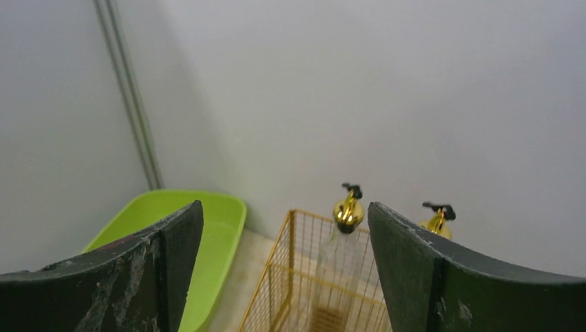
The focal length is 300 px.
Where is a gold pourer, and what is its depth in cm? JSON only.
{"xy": [348, 210], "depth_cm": 32.9}
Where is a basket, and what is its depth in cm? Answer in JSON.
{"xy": [279, 307], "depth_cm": 50.3}
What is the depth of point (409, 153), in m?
0.448
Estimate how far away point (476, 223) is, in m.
0.444
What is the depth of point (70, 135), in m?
0.620
